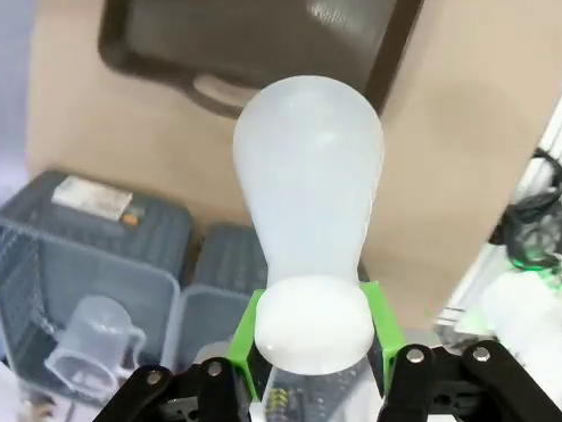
What is the depth value of the spot at pixel x=513, y=387? (Unit: cm)
=> Roughly 8.5 centimetres
Check whether the distance from the camera to the spot at pixel x=246, y=386 is below 7 centimetres. Yes or no?
=> No
The spot at pixel x=216, y=312 and the spot at pixel x=64, y=92: which of them is farther from the lens?
=> The spot at pixel x=216, y=312
Find which of the spot at pixel x=519, y=17 and the spot at pixel x=277, y=167 lies farther from the camera.
=> The spot at pixel x=519, y=17
From the camera, how far is the spot at pixel x=261, y=55? (Unit: cm)
=> Roughly 38.4 centimetres
Distance between the spot at pixel x=519, y=17 and the spot at pixel x=277, y=167 please
(Unit: cm)
=> Roughly 36.7 centimetres
Please determine how far apart the spot at pixel x=261, y=55 and the spot at pixel x=216, y=312 are. (Unit: cm)
=> Roughly 35.0 centimetres
